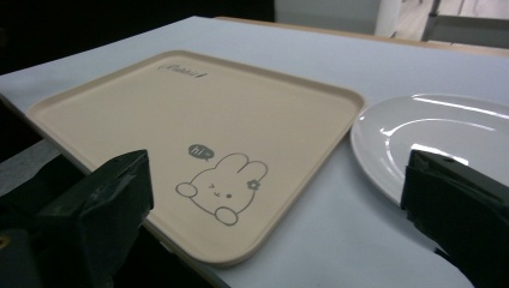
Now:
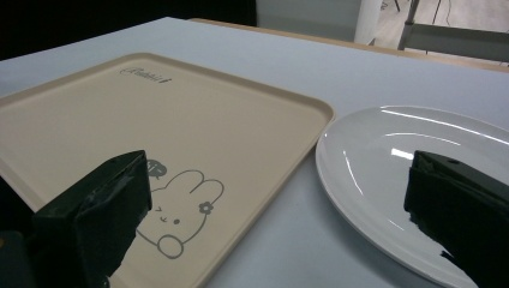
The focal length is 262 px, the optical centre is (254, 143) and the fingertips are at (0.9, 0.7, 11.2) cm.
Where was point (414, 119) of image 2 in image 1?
[447, 106]
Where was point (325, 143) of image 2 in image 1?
[361, 128]
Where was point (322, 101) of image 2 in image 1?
[352, 91]
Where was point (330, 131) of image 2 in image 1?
[365, 117]
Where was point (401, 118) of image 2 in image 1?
[433, 105]
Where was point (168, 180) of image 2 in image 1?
[216, 162]
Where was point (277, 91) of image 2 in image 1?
[308, 83]
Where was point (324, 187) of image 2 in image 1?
[362, 167]
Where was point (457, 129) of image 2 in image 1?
[491, 115]
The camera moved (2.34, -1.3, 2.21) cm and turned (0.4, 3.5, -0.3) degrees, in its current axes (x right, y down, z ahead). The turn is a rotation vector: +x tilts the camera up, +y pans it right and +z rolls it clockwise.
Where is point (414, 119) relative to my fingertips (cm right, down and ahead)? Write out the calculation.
Match in image 1: (447, 106)
Lens distortion: small
Without the rotation = (447, 106) rotated by (-0.4, -3.5, 0.3) degrees = (423, 110)
Disparity in x = 423 - 414 = 9 px, too small to triangulate
Estimated depth ~ 28.2 cm
Right of the camera ~ 17.5 cm
Down from the camera ~ -2.6 cm
From the fingertips = (right, down, depth) - fingertips = (17.5, -2.6, 28.2) - (0.9, 0.7, 11.2) = (16.6, -3.3, 17.0) cm
Is that point where the fingertips would close? no
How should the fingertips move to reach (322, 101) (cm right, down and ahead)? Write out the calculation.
Match in image 1: (352, 91)
Lens distortion: small, but there's too little parallax to triangulate reliably
Estimated depth ~ 30.9 cm
Right of the camera = (x - centre x) * depth / focal length = (322 - 254) * 30.9 / 262 = 8.0 cm
Down from the camera = (y - centre y) * depth / focal length = (101 - 143) * 30.9 / 262 = -5.0 cm
From the fingertips = (right, down, depth) - fingertips = (8.0, -5.0, 30.9) - (0.9, 0.7, 11.2) = (7.1, -5.7, 19.7) cm
Is that point where the fingertips would close? no
